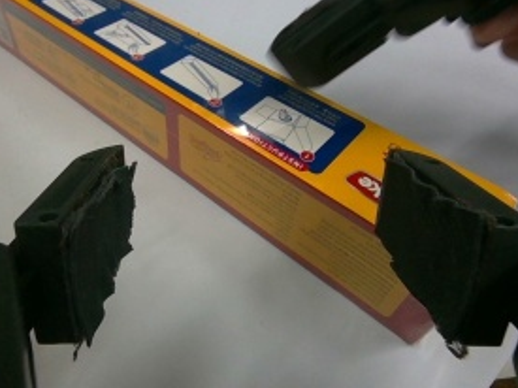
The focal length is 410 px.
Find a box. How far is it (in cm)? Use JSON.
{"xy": [194, 113], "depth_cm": 19.0}
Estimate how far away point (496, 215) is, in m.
0.070
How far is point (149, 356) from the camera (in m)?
0.166
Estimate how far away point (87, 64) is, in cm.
23.5
